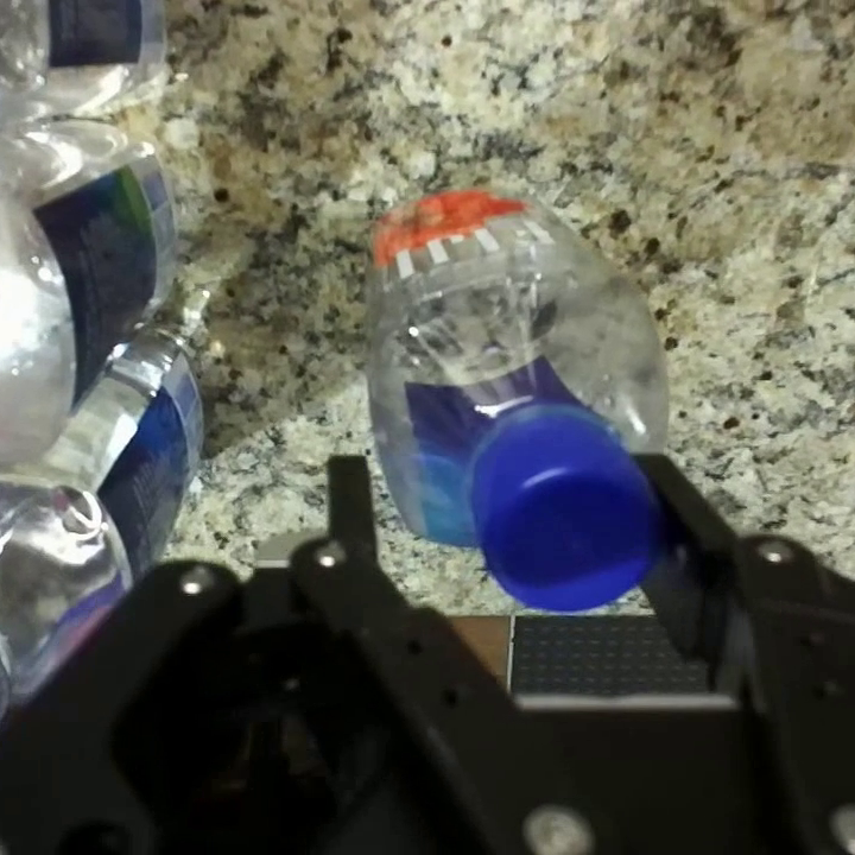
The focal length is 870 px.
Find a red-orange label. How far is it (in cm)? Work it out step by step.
Position in the image: (447, 215)
Opposite edges: (374, 243), (496, 197)
Apparent size = sqrt((496 - 374)^2 + (243 - 197)^2) = 130 px
Physical size ≈ 4.0 cm
Depth = focal length * physical size / apparent size = 870 * 4.0 / 130 = 26.8 cm
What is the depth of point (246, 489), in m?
0.34
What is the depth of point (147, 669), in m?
0.10
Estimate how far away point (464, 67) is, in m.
0.28
